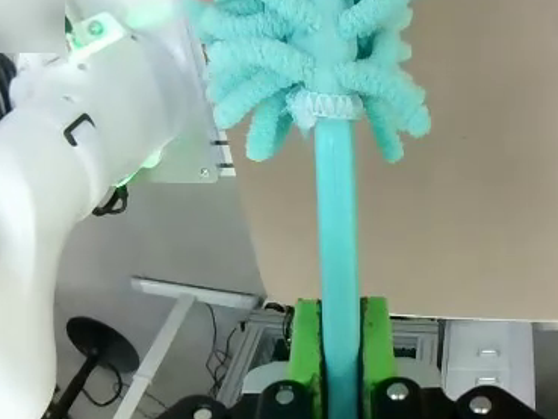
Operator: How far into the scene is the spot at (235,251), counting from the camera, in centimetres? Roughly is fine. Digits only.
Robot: 184
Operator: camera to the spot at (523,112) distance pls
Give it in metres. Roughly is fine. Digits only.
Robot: 0.34
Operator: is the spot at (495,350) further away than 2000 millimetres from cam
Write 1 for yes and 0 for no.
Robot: 0
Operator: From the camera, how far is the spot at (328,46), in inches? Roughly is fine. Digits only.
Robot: 5
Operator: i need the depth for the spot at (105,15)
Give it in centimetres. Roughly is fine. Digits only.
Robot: 52
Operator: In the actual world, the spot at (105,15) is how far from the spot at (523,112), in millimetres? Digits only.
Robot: 414
